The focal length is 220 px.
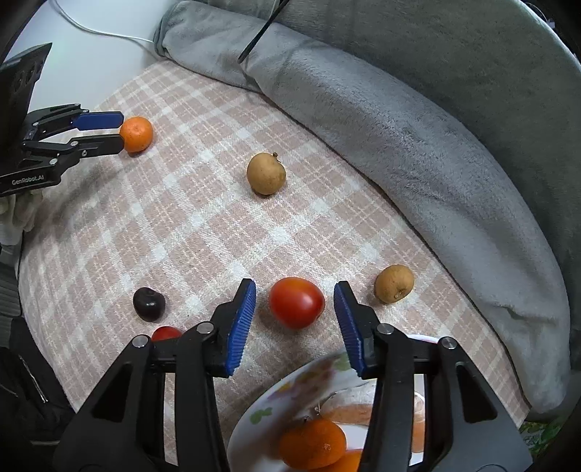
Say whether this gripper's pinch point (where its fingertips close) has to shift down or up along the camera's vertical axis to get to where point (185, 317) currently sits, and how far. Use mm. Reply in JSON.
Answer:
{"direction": "down", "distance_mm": 24}

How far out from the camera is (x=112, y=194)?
0.159 m

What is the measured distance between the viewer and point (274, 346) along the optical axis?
0.131 meters

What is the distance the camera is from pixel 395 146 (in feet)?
0.447

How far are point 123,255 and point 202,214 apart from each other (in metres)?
0.078

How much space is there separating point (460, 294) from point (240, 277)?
182 mm

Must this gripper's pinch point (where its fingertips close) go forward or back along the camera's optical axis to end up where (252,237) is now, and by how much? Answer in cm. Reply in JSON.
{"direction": "forward", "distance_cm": 2.6}

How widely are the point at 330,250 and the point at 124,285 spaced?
162mm

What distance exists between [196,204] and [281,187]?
0.067 m

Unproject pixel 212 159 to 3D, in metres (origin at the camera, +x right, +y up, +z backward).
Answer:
(-0.067, 0.059, -0.175)

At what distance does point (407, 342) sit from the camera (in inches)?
2.56

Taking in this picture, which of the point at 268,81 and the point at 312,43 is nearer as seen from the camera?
the point at 312,43

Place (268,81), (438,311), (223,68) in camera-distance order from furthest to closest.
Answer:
(223,68) → (268,81) → (438,311)

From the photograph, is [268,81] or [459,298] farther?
[268,81]

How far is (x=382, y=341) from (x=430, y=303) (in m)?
0.109

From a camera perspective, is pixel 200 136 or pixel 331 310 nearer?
pixel 331 310

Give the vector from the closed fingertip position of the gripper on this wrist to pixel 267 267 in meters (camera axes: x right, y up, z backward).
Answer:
(-0.017, 0.011, -0.020)

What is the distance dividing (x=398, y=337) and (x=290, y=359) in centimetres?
8.5

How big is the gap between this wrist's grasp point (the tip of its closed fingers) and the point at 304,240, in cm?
4.1

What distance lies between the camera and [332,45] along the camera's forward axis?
0.507ft

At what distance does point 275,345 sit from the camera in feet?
0.432

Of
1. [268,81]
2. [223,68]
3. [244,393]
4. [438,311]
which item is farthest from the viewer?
[223,68]

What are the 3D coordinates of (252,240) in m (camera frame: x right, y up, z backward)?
(-0.027, -0.008, -0.154)

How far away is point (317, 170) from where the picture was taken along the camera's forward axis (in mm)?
177

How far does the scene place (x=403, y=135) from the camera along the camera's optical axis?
0.424 feet

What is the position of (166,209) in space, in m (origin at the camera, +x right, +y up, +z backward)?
(-0.100, 0.016, -0.158)

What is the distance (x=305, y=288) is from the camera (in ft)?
0.399
